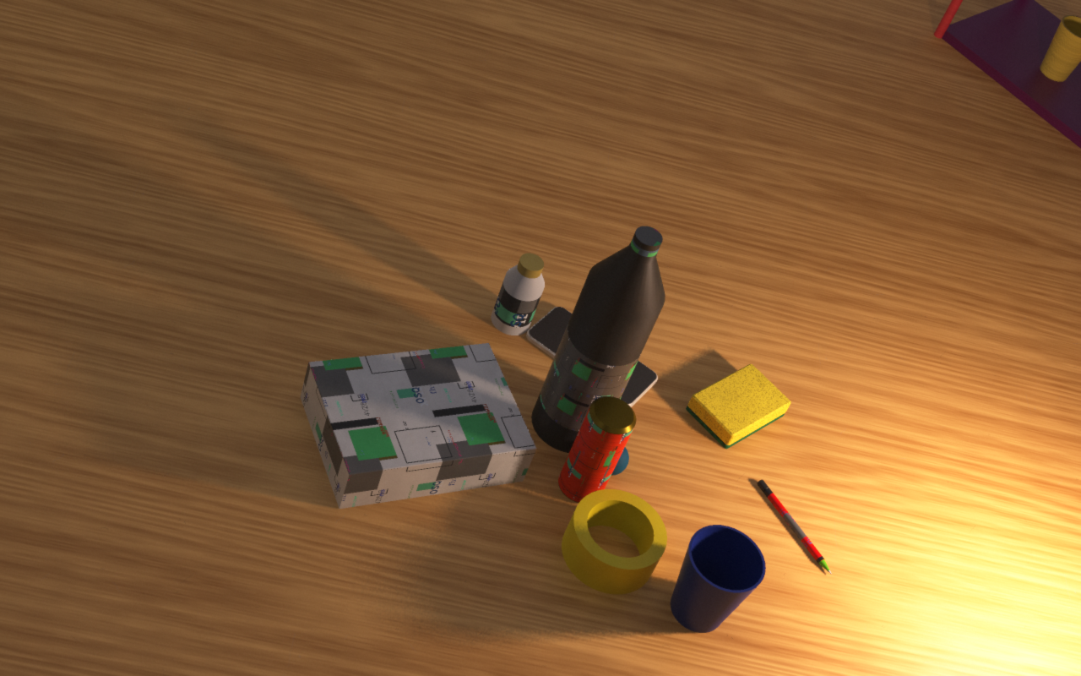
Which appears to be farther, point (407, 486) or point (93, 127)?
point (93, 127)

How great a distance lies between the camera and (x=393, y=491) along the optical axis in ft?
5.511

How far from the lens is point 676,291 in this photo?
205.1 cm

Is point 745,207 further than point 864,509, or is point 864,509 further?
point 745,207

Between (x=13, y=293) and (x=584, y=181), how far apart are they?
0.788 meters

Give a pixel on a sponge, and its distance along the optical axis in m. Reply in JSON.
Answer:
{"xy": [738, 406], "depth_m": 1.897}

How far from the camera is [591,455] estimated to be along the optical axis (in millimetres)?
1700

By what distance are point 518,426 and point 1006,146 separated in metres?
1.164

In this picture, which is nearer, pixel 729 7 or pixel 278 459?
pixel 278 459

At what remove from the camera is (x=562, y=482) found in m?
1.755

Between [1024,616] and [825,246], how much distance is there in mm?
614

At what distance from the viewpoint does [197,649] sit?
1510mm

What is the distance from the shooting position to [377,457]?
1.650 metres

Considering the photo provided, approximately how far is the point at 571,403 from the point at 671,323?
0.303m

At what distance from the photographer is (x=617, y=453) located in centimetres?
170.2

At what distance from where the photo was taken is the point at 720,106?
2.367m

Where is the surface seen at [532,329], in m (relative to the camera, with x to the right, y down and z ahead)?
(-0.010, -0.010, 1.919)

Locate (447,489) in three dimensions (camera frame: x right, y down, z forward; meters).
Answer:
(-0.103, 0.167, 1.716)
